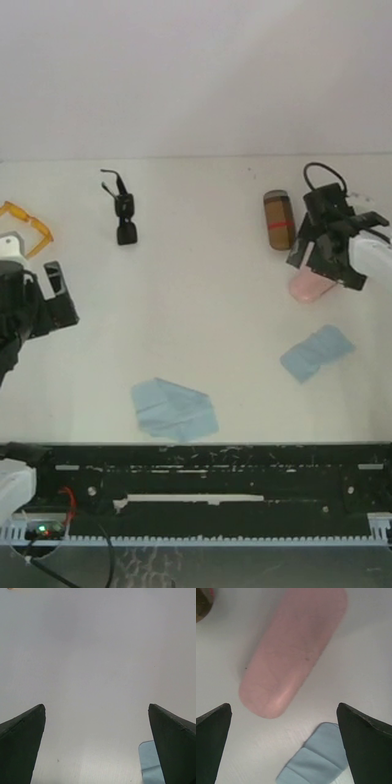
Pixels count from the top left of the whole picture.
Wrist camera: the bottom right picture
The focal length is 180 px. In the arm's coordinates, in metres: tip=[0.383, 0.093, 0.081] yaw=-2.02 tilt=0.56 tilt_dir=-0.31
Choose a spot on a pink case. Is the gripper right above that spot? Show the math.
Pink case: at (293, 654)
Where the gripper would land: (287, 690)
Error right in the picture ≈ 0.006 m
Error up in the picture ≈ 0.038 m
Picture right, in the arm's axes = (cos(yaw), sin(yaw)) = (cos(-2.02), sin(-2.02)) = (-0.434, -0.901)
Picture up, in the arm's axes = (-sin(yaw), cos(yaw)) = (0.901, -0.434)
Move = error right · picture right + error up · picture up = 0.006 · (-0.434, -0.901) + 0.038 · (0.901, -0.434) = (0.032, -0.022) m
Target = tip + move = (0.383, 0.093) + (0.032, -0.022) = (0.415, 0.071) m
Distance to move = √(0.032² + (-0.022)²) = 0.039 m
Lined up (within 0.02 m)? 0.039 ≥ 0.02, so no
